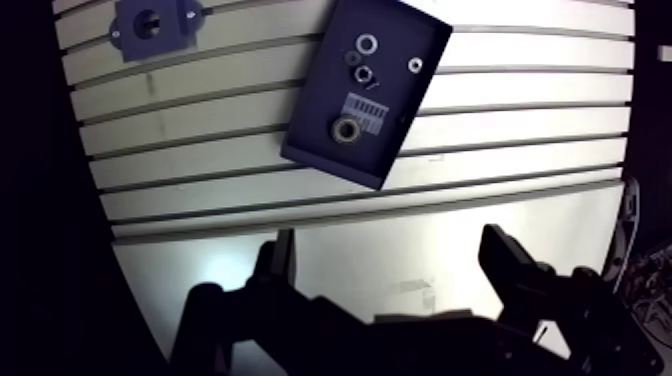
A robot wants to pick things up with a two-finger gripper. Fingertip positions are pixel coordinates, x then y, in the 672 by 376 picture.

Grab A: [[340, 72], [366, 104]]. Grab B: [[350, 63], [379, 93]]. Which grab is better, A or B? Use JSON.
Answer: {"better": "B", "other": "slips"}

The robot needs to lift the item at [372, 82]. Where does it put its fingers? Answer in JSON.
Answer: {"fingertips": [[350, 89], [378, 66]]}

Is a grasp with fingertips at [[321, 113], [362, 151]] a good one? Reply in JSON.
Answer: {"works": true}

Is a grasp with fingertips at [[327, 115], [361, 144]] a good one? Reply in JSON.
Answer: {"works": true}

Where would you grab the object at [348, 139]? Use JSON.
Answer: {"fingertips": [[323, 133], [370, 124]]}

